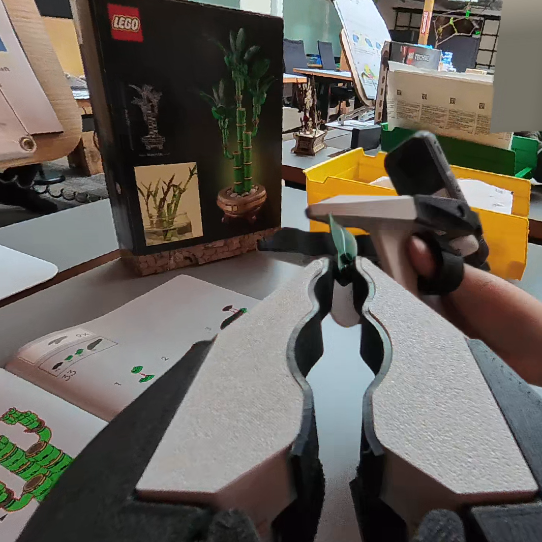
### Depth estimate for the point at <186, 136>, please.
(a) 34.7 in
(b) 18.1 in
b

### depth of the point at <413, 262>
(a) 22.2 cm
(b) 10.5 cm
a

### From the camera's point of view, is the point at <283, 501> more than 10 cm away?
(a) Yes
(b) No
b

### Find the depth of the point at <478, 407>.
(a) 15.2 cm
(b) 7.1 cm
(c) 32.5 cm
b

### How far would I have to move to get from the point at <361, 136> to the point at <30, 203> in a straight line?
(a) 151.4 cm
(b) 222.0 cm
b

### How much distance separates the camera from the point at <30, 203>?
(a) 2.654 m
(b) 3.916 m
a

